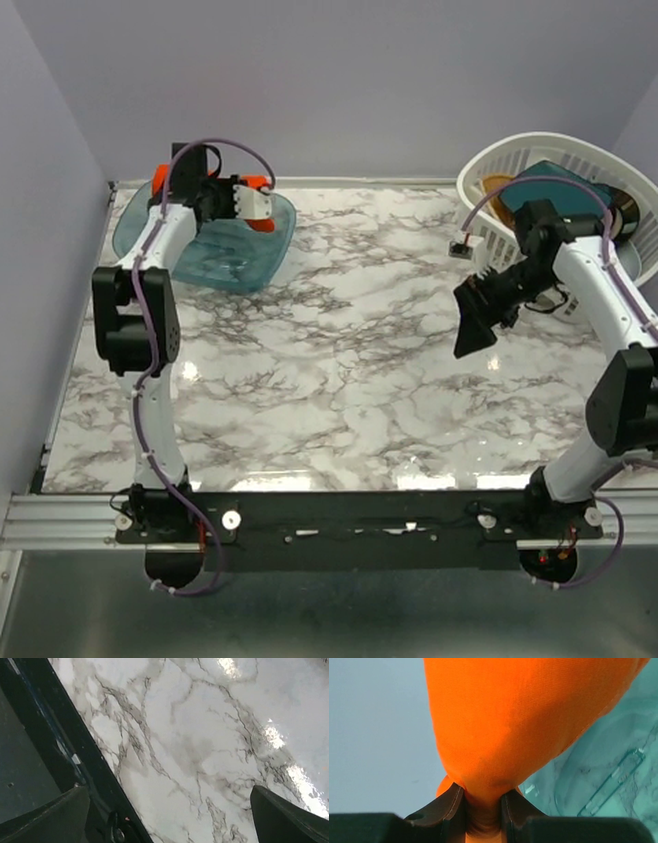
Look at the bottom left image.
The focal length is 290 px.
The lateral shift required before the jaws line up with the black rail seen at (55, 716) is 18 centimetres to the left.
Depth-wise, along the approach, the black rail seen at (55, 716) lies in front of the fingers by 24 centimetres.
